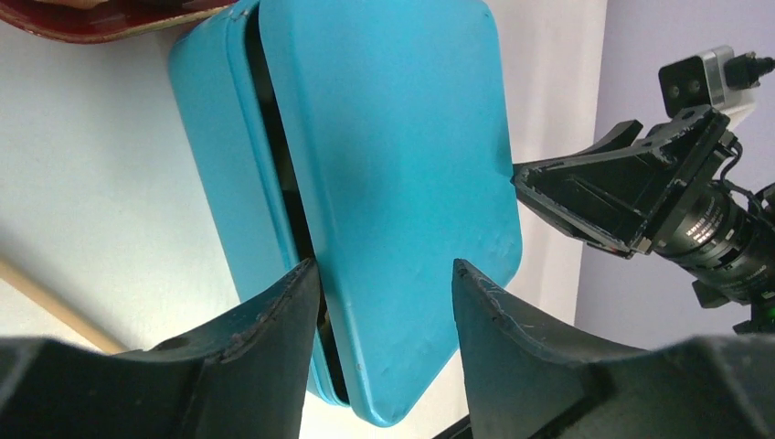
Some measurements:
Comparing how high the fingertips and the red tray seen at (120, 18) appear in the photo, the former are lower.
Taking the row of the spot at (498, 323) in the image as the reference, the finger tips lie above it.
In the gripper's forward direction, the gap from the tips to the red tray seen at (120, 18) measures 3 inches.
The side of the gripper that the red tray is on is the left.
